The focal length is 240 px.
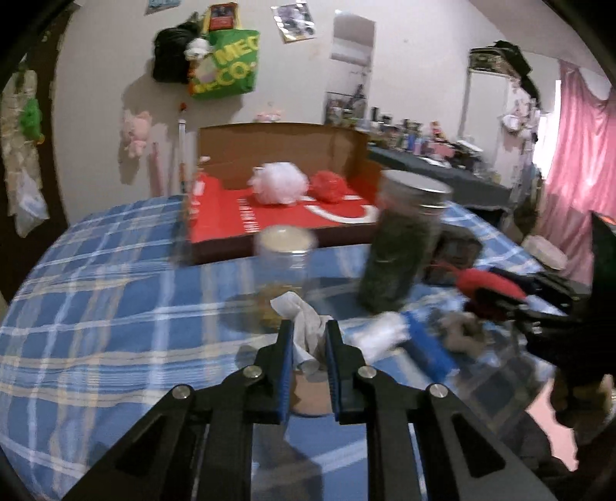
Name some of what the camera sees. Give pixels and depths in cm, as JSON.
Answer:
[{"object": "crumpled white cloth", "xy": [308, 328], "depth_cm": 12.2}]

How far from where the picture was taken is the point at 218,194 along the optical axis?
0.37m

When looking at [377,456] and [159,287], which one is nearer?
[377,456]

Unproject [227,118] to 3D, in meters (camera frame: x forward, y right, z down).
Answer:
(1.050, -0.445, -0.817)

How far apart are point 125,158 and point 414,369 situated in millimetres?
1533

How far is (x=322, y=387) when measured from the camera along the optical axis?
145 mm

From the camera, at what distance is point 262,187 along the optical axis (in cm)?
36.6

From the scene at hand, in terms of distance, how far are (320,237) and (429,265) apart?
13.4cm

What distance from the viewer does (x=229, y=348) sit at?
17.1cm

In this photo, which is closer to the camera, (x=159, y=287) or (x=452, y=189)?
(x=159, y=287)

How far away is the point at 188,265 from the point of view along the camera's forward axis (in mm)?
239

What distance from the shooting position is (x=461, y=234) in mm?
238

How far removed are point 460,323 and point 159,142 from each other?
1.45 meters

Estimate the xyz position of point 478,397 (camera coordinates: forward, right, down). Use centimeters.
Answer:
(14.0, 14.5, 11.0)

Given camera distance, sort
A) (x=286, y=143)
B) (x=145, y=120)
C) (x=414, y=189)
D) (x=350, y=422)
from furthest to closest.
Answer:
1. (x=145, y=120)
2. (x=286, y=143)
3. (x=414, y=189)
4. (x=350, y=422)

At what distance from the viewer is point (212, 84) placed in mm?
781

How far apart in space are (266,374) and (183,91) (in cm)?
139.5

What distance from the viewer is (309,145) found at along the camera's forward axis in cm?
45.0
